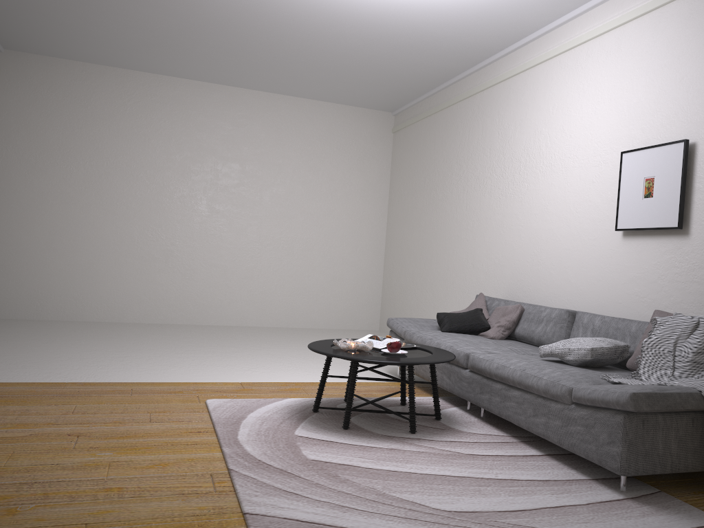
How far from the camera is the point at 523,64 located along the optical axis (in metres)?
5.78

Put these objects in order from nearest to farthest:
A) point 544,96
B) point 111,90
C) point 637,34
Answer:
point 637,34, point 544,96, point 111,90

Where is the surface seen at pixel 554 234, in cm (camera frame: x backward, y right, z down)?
(-520, 152, -26)

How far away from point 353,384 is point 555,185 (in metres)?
2.72

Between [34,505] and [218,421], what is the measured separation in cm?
131

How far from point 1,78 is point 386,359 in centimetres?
651

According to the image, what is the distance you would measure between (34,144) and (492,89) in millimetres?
5466

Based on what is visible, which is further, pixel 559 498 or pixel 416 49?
pixel 416 49

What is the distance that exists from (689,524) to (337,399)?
2358mm

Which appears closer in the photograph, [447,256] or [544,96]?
[544,96]

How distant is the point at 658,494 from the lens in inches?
111

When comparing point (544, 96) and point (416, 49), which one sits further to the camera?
point (416, 49)

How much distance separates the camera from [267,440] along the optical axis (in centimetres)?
323

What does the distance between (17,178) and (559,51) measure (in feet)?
20.7

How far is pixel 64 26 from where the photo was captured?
633cm

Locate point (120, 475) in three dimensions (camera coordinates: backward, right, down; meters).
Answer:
(-2.62, -1.10, 0.91)

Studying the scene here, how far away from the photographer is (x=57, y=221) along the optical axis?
7494mm

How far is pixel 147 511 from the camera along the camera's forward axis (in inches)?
90.0

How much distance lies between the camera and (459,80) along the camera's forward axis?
7057 millimetres

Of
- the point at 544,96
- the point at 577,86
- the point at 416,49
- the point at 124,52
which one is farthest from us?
the point at 124,52

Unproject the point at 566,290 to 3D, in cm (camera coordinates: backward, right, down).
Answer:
(-500, 156, 21)

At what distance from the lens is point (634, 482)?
2.97 m

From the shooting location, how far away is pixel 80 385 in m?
4.19
